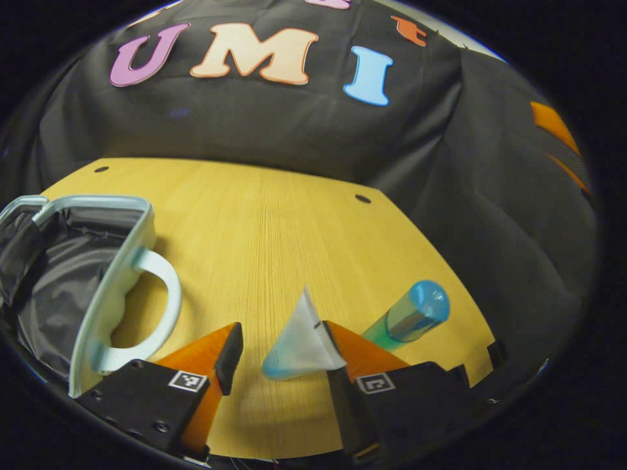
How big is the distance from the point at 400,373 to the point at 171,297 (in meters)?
0.176

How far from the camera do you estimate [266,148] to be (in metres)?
0.580

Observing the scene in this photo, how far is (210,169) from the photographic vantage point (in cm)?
51.4

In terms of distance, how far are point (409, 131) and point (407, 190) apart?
258 millimetres

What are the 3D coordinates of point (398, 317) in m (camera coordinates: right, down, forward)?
(0.056, 0.059, 0.116)

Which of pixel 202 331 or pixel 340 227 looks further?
pixel 340 227

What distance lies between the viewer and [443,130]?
0.613 metres

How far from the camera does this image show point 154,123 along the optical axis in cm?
41.3

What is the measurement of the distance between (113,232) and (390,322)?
0.334 metres

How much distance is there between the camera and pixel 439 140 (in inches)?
25.32

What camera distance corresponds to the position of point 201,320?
0.588ft

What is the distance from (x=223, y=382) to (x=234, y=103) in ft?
2.175

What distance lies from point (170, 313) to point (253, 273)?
13.6cm

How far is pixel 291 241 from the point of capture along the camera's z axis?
0.341 m

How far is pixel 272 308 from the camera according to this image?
0.732ft

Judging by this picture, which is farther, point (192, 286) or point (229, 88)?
point (229, 88)

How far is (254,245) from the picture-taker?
30.6 cm

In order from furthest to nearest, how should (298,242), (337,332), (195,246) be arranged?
(298,242), (195,246), (337,332)

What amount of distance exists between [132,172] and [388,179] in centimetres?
85.0

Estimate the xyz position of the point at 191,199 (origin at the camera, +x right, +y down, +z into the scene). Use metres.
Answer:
(-0.243, -0.084, 0.365)

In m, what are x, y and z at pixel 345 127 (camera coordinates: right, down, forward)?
(0.111, -0.383, 0.577)

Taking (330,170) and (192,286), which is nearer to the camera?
(192,286)

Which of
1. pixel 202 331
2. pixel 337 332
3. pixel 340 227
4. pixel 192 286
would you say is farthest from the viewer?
pixel 340 227
